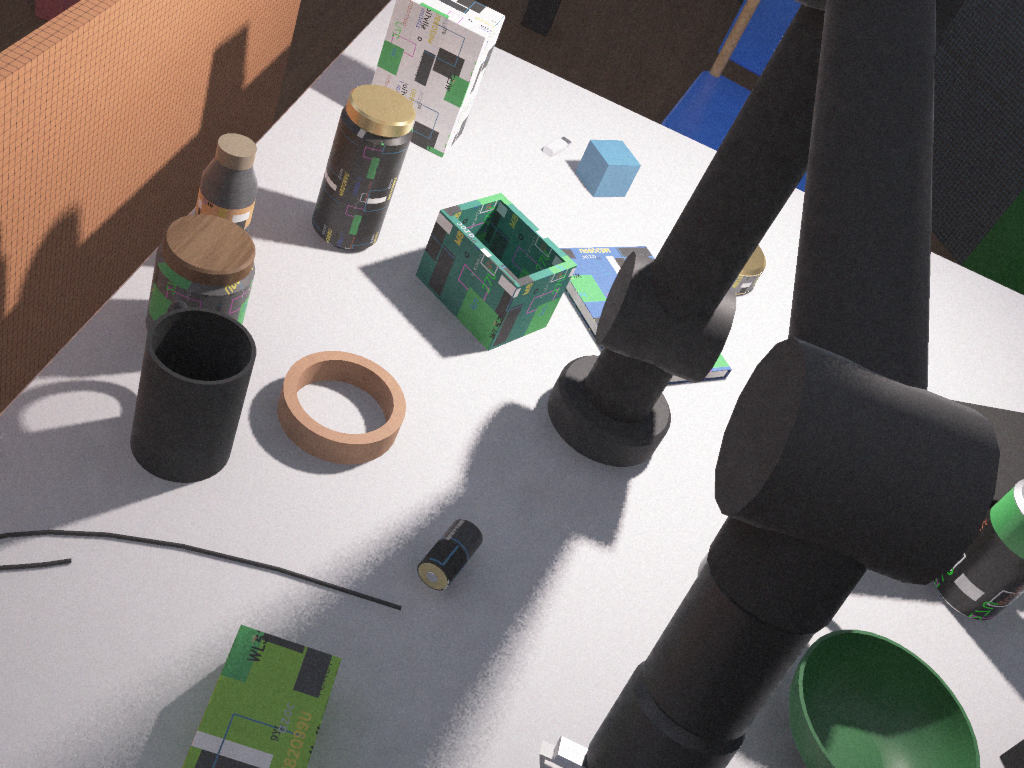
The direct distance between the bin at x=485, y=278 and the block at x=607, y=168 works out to 30.0cm.
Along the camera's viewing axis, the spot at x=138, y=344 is 83.7cm out.
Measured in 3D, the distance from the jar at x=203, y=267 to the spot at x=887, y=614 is 61.4cm.
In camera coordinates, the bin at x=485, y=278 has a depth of 94.3cm.
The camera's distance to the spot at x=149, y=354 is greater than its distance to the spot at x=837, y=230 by 19.7cm.
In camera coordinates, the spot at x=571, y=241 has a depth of 113.0cm.
